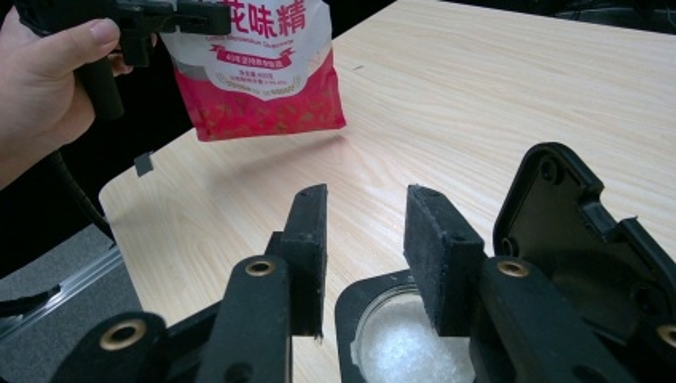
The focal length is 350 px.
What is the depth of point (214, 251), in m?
0.336
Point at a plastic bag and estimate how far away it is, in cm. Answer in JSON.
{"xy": [257, 77], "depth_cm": 31.7}
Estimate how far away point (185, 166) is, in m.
0.440
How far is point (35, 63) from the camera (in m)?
0.232
